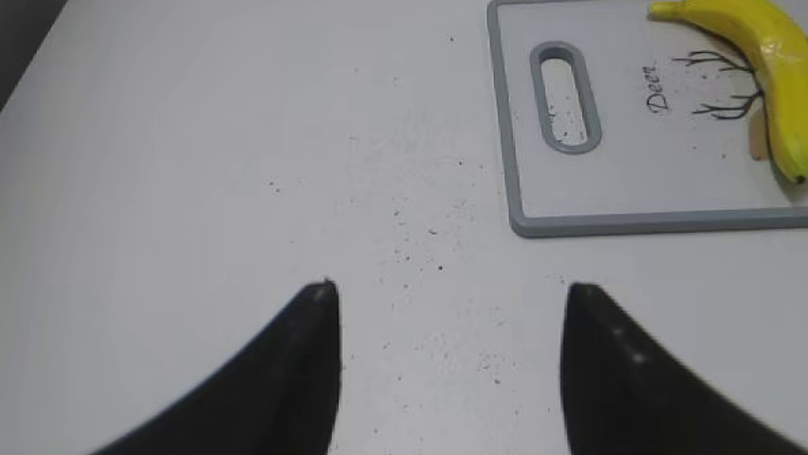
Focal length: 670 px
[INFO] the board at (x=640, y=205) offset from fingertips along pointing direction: 27.9 centimeters
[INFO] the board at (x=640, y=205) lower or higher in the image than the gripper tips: Higher
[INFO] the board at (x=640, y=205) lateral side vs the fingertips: Right
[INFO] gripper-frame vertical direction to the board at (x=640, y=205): Down
